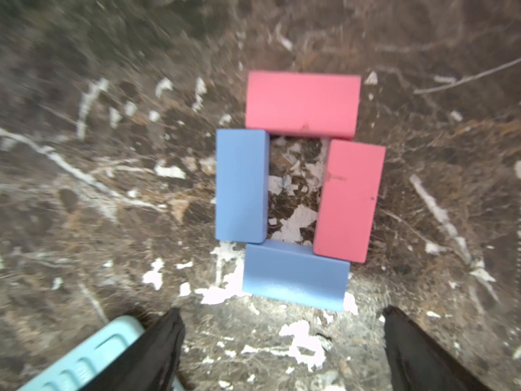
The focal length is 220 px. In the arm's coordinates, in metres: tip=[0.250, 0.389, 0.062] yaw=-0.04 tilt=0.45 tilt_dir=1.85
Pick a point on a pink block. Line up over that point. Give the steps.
Pink block: pixel (307, 105)
Spot straight below the gripper: (291, 287)
Error right in the picture ≈ 0.007 m
Error up in the picture ≈ 0.095 m
Picture right, in the arm's axes = (cos(yaw), sin(yaw)) = (cos(-0.04), sin(-0.04)) = (0.999, -0.040)
Picture up, in the arm's axes = (-sin(yaw), cos(yaw)) = (0.040, 0.999)
Move = error right × picture right + error up × picture up = 0.007 × (0.999, -0.040) + 0.095 × (0.040, 0.999) = (0.011, 0.095) m
Target = tip + move = (0.250, 0.389) + (0.011, 0.095) = (0.261, 0.484) m
Length of the move = √(0.011² + 0.095²) = 0.096 m
Lined up to begin with (within 0.02 m)? 0.096 ≥ 0.02, so no
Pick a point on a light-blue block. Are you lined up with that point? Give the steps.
Light-blue block: pixel (242, 144)
Spot straight below the gripper: (291, 287)
Error right in the picture ≈ -0.028 m
Error up in the picture ≈ 0.076 m
Picture right, in the arm's axes = (cos(yaw), sin(yaw)) = (cos(-0.04), sin(-0.04)) = (0.999, -0.040)
Picture up, in the arm's axes = (-sin(yaw), cos(yaw)) = (0.040, 0.999)
Move = error right × picture right + error up × picture up = -0.028 × (0.999, -0.040) + 0.076 × (0.040, 0.999) = (-0.025, 0.077) m
Target = tip + move = (0.250, 0.389) + (-0.025, 0.077) = (0.225, 0.466) m
Length of the move = √((-0.025)² + 0.077²) = 0.081 m
Lined up (within 0.02 m)? 0.081 ≥ 0.02, so no
